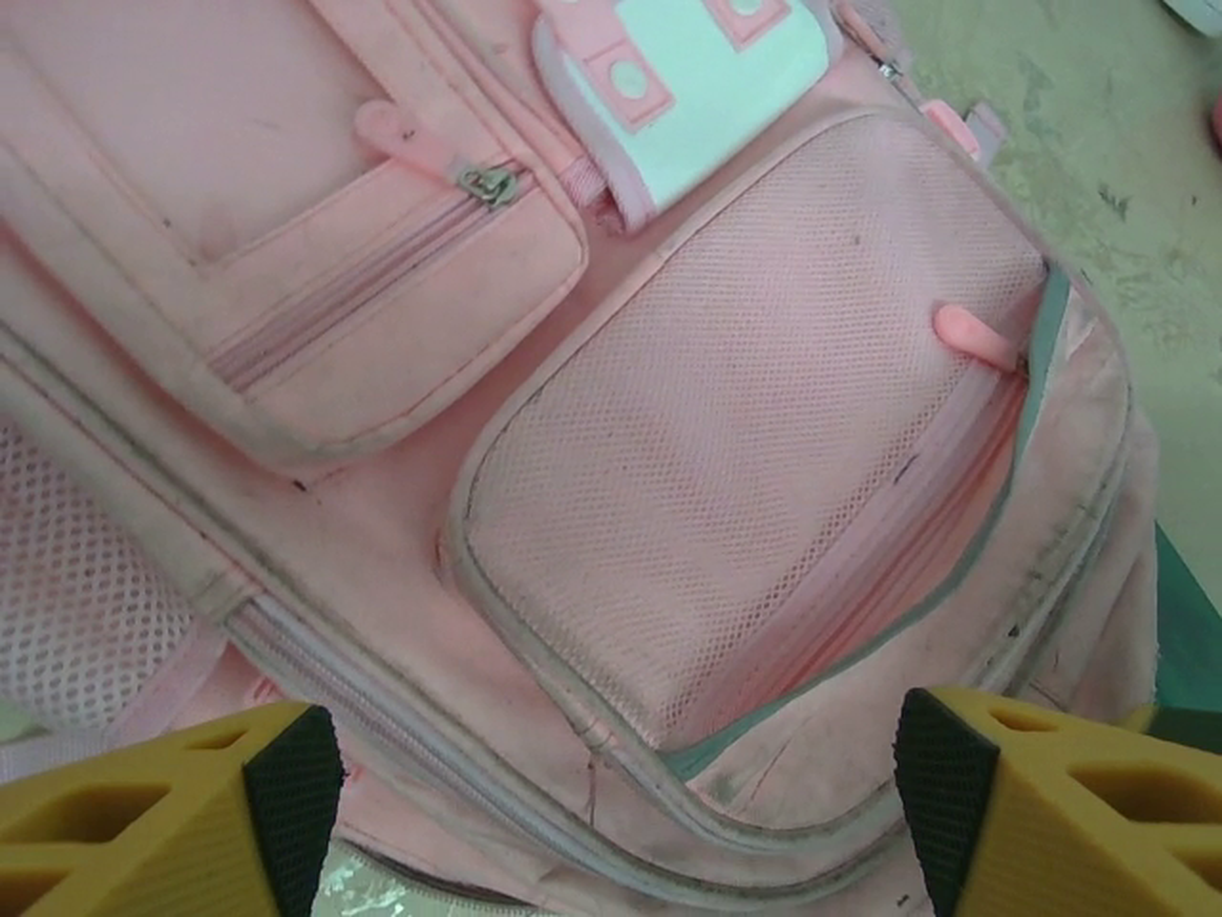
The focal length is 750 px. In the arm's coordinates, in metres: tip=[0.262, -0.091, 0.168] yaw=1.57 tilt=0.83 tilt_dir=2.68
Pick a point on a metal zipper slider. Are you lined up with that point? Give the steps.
Metal zipper slider: pixel (384, 125)
Going straight down, the gripper lands at: (434, 691)
Offset right in the image ≈ -0.025 m
Offset up in the image ≈ 0.141 m
Image right, in the arm's axes = (cos(yaw), sin(yaw)) = (cos(1.57), sin(1.57)) = (0.001, 1.000)
Image up, in the arm's axes = (-sin(yaw), cos(yaw)) = (-1.000, 0.001)
Move = offset right · image right + offset up · image up = -0.025 · (0.001, 1.000) + 0.141 · (-1.000, 0.001) = (-0.141, -0.025) m
New position = tip + move = (0.262, -0.091) + (-0.141, -0.025) = (0.121, -0.116) m
Distance to move = √((-0.141)² + (-0.025)²) = 0.143 m
Lined up (within 0.02 m)? 0.143 ≥ 0.02, so no
